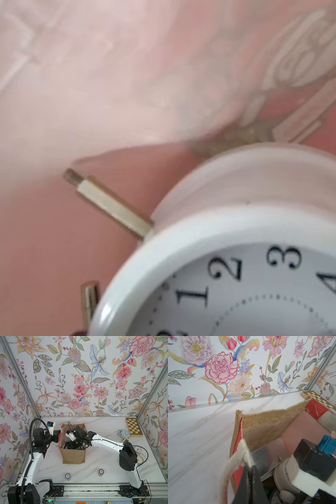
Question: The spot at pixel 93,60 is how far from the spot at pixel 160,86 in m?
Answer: roughly 0.019 m

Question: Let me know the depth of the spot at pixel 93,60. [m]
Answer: roughly 0.093 m

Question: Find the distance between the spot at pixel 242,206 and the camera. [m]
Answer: roughly 0.087 m

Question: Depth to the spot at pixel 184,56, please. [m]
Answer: roughly 0.101 m

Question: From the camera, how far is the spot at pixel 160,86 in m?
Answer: roughly 0.106 m

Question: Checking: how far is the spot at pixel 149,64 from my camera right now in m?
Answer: roughly 0.100 m

